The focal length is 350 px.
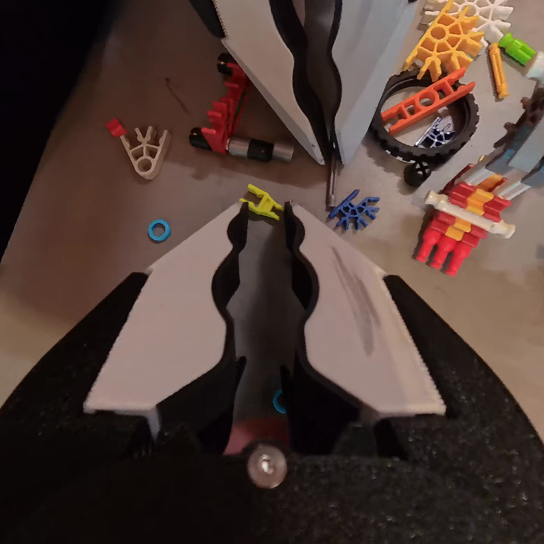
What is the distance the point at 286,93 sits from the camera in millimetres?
120

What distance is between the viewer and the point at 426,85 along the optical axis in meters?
0.152

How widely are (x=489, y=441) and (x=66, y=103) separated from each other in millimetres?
208

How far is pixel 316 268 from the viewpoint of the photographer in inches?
3.88

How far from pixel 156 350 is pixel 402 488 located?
51 mm

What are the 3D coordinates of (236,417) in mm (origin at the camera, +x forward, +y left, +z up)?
(149, 14, -59)

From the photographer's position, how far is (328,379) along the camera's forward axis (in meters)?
0.071

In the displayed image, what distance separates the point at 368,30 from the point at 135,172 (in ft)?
0.378

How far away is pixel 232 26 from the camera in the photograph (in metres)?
0.107

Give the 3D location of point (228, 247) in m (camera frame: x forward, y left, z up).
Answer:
(0.105, 0.013, 0.008)

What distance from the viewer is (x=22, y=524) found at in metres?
0.048

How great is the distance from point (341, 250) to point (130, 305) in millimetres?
61

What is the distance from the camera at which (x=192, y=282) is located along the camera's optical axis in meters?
0.093

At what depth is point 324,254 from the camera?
10.4 cm

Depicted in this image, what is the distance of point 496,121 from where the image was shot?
15.0 cm

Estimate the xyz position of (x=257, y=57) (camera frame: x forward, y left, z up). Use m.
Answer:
(0.113, 0.005, 0.074)
